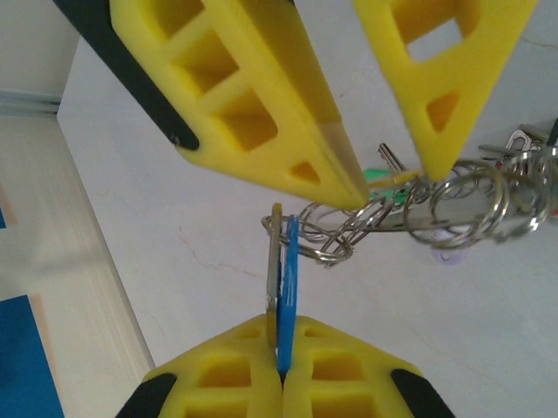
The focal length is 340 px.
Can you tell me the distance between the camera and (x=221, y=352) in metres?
0.072

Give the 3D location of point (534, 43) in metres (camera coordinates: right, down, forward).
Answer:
(0.148, -0.095, 0.197)

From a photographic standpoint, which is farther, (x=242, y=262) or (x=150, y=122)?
(x=150, y=122)

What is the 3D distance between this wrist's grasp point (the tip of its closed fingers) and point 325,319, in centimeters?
24.2

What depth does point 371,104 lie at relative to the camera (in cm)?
26.6

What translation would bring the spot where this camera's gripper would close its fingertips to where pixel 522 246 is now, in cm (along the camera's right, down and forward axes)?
(15.2, -1.1, 12.0)

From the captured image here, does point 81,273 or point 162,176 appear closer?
point 162,176

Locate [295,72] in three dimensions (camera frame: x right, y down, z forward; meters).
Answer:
(0.003, -0.027, 0.068)

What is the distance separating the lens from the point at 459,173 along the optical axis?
22.6 centimetres

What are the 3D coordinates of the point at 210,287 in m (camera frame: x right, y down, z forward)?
(-0.087, 0.100, 0.433)

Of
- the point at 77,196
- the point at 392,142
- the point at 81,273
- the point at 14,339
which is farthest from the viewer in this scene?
the point at 77,196

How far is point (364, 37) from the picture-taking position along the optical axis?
262mm

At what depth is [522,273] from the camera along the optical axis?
8.46 inches

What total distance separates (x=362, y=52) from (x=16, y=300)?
0.604 metres

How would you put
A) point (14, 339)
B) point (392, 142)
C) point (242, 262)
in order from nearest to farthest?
point (392, 142)
point (242, 262)
point (14, 339)

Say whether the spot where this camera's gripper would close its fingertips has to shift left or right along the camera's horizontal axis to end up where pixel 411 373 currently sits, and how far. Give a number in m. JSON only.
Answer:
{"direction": "right", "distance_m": 0.023}

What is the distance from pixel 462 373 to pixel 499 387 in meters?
0.023

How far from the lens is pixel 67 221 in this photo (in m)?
0.637

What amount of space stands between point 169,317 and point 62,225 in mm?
296

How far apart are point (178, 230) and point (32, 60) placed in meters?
0.490

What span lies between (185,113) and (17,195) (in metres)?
0.711

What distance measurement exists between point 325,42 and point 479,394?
29.3 centimetres

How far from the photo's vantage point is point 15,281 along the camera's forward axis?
0.540 meters

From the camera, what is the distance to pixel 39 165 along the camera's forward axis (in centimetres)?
66.3

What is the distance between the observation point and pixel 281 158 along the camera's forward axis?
6.6 cm

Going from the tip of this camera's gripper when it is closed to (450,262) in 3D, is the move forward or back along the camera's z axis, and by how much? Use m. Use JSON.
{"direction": "forward", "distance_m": 0.149}

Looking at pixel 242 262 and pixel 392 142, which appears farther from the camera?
pixel 242 262
